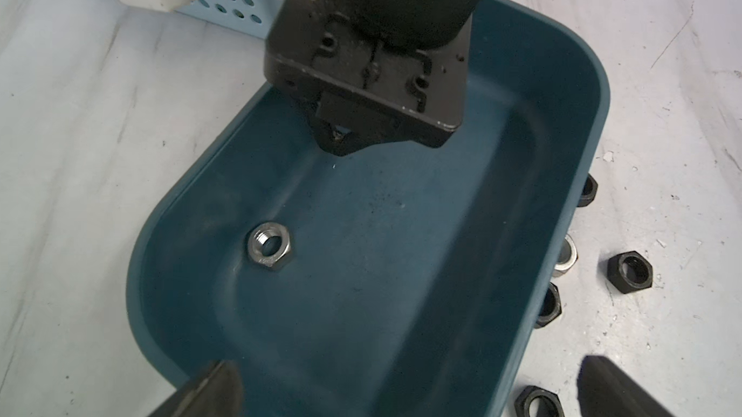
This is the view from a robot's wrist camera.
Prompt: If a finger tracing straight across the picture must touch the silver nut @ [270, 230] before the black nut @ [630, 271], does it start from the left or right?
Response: left

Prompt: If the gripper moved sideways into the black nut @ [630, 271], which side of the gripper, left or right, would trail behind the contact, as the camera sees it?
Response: left

